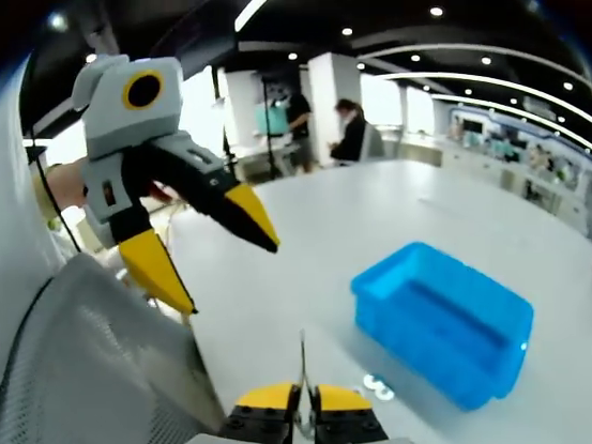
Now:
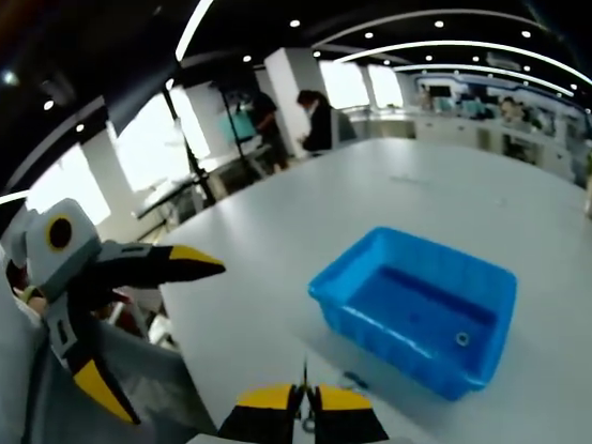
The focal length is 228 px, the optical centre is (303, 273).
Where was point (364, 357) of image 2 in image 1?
[390, 360]
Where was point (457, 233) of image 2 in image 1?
[479, 262]
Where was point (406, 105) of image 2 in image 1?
[436, 133]
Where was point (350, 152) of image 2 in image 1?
[381, 168]
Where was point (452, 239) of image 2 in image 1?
[474, 266]
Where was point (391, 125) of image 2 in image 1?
[419, 150]
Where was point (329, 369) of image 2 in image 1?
[356, 367]
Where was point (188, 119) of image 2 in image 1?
[227, 103]
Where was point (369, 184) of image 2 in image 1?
[400, 202]
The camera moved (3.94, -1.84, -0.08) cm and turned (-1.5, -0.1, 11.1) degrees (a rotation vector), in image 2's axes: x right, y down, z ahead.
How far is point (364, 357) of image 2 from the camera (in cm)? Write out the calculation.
Match in image 1: (390, 360)
Lens distortion: too large to triangulate
Depth: about 19.2 cm
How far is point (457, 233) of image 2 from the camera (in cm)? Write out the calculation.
Match in image 1: (479, 262)
Lens distortion: too large to triangulate
Depth: about 28.6 cm
